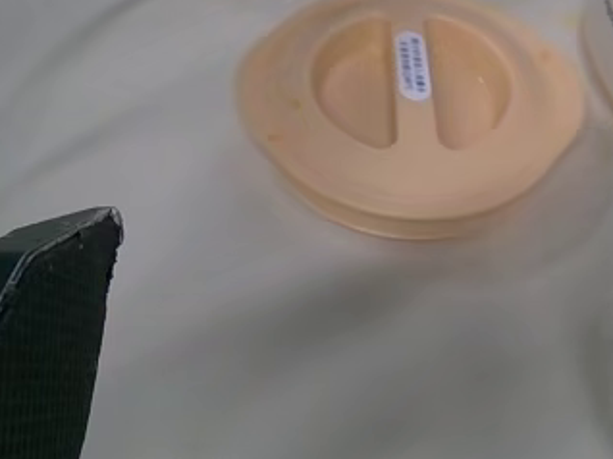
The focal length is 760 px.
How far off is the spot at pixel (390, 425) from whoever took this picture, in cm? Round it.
25

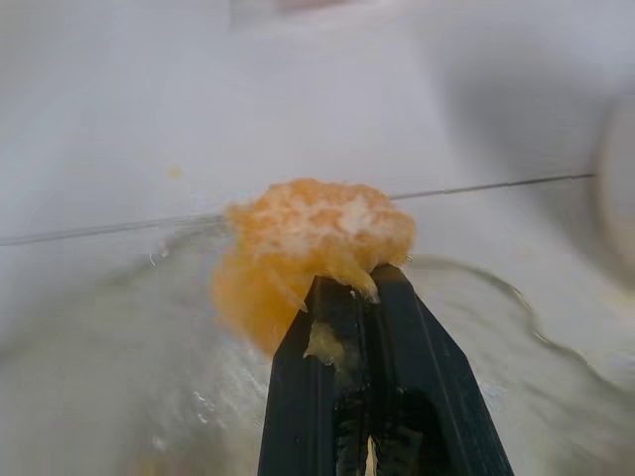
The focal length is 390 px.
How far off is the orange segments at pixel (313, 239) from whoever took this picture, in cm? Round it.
8

